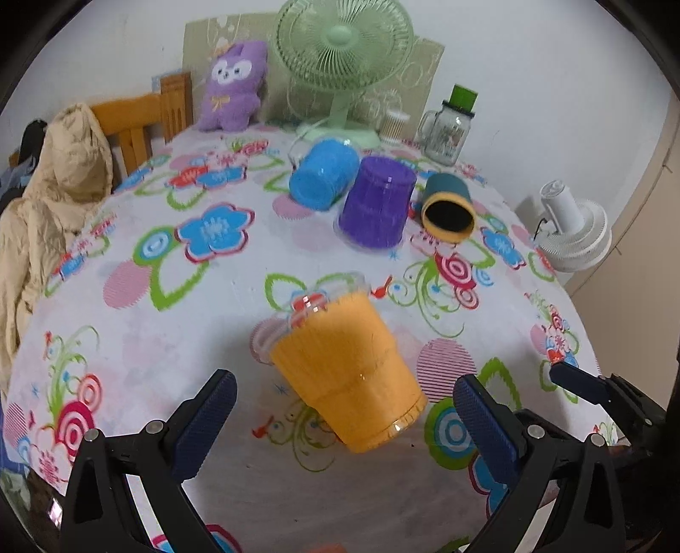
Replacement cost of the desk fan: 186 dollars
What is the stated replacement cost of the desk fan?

186 dollars

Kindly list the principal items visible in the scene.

Cups, fans, a plush toy, a glass jar, a tablecloth and gripper fingers

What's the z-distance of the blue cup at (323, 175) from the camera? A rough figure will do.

25 cm

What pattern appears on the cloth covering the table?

The cloth has colourful flowers, circles and curling green vines on a pale background.

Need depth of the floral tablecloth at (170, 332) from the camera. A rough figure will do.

17 cm

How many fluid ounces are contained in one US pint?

One US pint contains 16 US fluid ounces.

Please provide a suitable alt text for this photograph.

A gripper's view of a table set with several cups, a soft toy and a fan.

